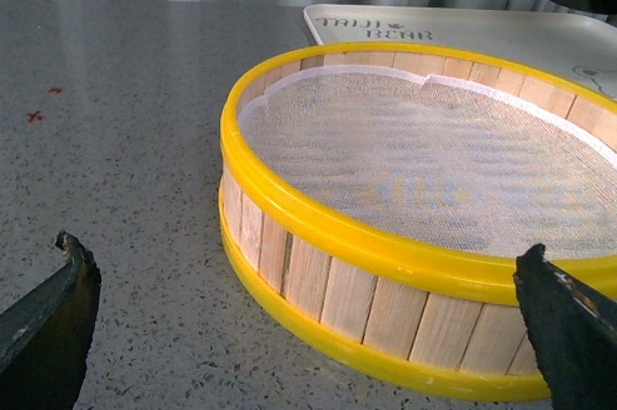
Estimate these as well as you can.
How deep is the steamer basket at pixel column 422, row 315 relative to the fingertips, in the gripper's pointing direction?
approx. 0.048m
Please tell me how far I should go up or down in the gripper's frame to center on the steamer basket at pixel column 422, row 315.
down: 0.064m
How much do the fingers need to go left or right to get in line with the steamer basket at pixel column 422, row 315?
right: 0.049m
